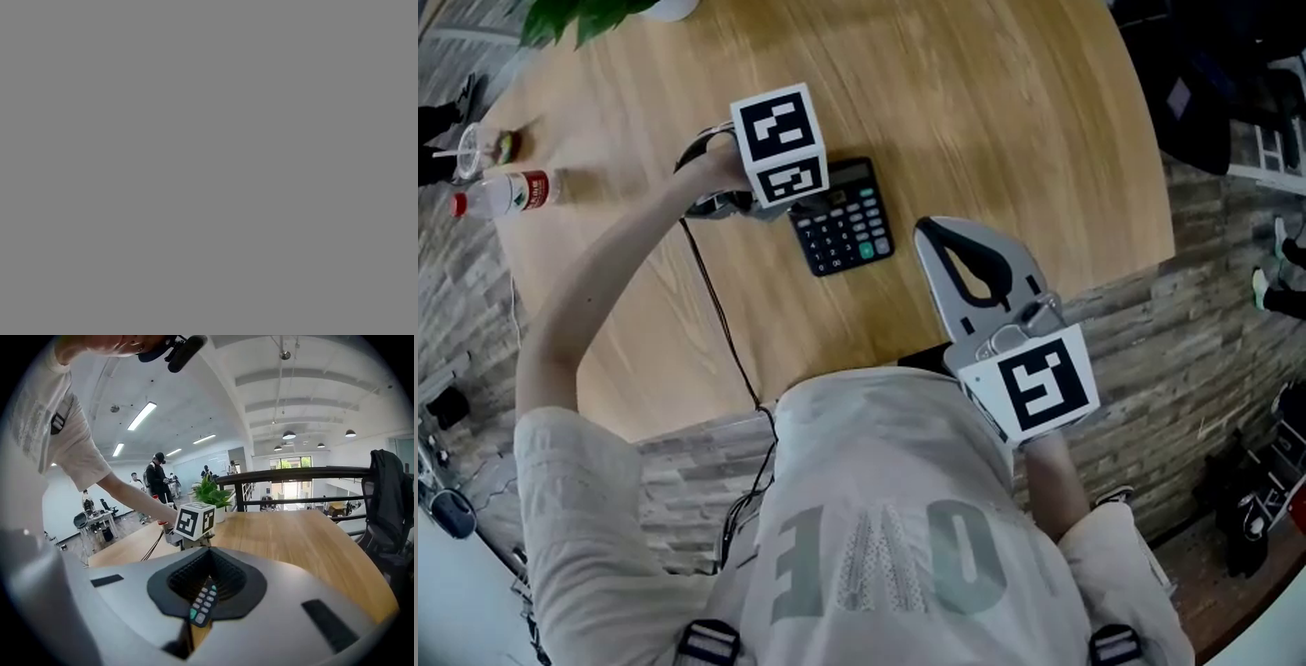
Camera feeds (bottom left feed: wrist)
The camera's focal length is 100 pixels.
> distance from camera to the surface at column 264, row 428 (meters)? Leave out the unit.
4.430
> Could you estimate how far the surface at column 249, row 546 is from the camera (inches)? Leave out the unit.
13.9
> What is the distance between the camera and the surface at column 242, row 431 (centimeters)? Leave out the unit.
243.8
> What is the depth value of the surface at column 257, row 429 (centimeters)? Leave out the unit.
473.3
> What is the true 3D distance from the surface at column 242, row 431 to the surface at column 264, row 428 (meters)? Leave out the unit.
3.688
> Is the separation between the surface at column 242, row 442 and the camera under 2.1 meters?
nope
